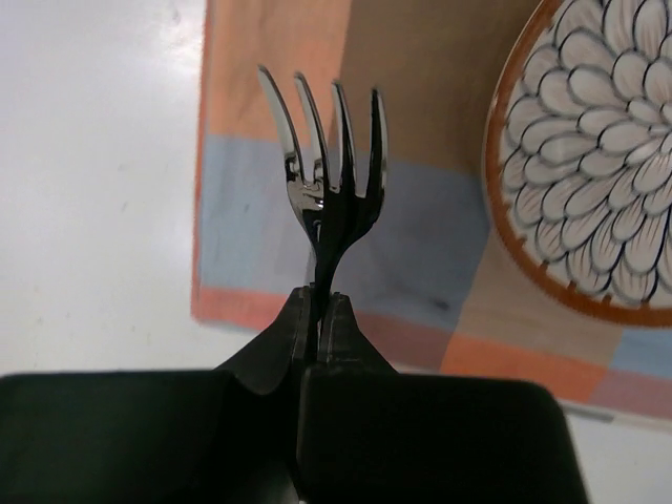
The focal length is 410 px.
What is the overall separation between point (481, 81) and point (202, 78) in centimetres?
14.8

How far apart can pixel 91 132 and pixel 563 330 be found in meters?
0.318

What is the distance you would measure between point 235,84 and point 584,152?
0.189 metres

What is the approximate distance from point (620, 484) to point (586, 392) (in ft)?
0.405

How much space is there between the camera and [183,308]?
296 millimetres

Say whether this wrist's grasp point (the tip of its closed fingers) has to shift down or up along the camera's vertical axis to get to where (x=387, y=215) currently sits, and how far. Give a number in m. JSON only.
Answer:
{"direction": "up", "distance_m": 0.040}

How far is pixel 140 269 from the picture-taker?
285mm

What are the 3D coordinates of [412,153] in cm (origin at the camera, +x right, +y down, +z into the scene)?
(4.2, -5.6, 22.8)

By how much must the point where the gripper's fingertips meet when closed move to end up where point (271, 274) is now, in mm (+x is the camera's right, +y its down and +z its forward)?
(-36, -4, 120)

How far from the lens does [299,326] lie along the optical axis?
0.358ft

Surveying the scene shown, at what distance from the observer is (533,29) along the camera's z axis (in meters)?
0.180

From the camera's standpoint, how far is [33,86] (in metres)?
0.235

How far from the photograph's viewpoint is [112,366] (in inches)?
12.94

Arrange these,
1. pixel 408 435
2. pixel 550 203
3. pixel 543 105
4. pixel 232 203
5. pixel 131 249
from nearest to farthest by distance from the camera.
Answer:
pixel 408 435 < pixel 543 105 < pixel 550 203 < pixel 232 203 < pixel 131 249

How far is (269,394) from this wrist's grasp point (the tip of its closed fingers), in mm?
92

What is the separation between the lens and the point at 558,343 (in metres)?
0.268

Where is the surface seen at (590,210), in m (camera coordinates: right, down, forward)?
(0.143, -0.025, 0.229)

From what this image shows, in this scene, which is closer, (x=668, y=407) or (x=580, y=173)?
(x=580, y=173)

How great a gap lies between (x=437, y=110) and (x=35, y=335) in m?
0.339

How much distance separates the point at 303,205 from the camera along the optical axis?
0.148 m

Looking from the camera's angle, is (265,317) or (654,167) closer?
(654,167)

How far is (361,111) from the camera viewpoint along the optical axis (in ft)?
0.723

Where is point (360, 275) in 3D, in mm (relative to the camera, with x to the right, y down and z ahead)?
(16, 13, 263)

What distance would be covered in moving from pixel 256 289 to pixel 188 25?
0.157 metres

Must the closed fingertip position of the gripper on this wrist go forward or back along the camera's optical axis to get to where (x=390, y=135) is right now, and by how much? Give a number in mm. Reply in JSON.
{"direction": "forward", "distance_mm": 75}

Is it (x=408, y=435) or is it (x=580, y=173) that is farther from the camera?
(x=580, y=173)

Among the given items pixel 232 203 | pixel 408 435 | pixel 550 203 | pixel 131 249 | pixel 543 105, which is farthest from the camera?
pixel 131 249
